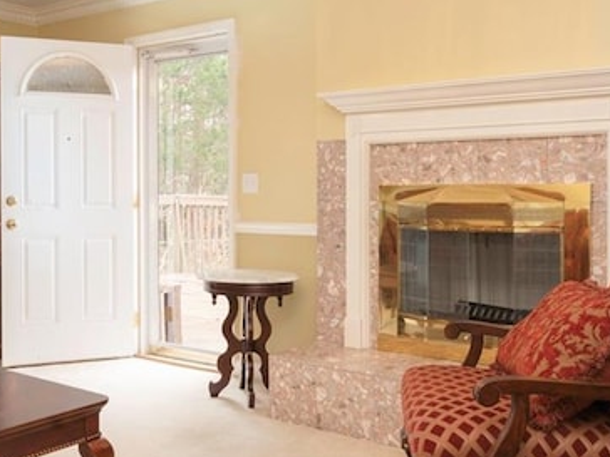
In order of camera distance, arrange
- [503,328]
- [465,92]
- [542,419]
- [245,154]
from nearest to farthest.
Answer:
[542,419] < [503,328] < [465,92] < [245,154]

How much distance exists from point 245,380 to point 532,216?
5.85 ft

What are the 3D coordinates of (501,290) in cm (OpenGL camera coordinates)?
(93, -29, -339)

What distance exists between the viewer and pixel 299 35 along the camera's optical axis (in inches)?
160

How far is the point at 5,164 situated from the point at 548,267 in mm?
3349

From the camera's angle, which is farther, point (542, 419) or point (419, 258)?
point (419, 258)

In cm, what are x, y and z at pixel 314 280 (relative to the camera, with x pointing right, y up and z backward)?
(5, -30, -408)

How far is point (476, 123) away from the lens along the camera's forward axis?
3.31 meters

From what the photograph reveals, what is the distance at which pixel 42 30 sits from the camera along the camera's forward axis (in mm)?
5335

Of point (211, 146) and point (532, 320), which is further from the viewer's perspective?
point (211, 146)

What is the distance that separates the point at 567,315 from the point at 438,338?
4.71ft

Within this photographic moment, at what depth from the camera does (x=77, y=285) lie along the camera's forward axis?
15.3 feet

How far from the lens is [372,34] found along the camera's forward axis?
3625 millimetres

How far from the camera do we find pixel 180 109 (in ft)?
16.0

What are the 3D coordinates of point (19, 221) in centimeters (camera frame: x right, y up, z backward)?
(-188, 4, -451)

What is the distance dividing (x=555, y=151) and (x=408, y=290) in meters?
1.01

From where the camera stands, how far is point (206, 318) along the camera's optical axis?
16.3 feet

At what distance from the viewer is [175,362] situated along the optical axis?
4672mm

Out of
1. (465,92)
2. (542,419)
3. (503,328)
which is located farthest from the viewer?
(465,92)

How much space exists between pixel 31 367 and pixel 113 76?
79.4 inches

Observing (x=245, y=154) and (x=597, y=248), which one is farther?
(x=245, y=154)

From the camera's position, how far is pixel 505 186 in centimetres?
329

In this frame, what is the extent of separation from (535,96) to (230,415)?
83.7 inches
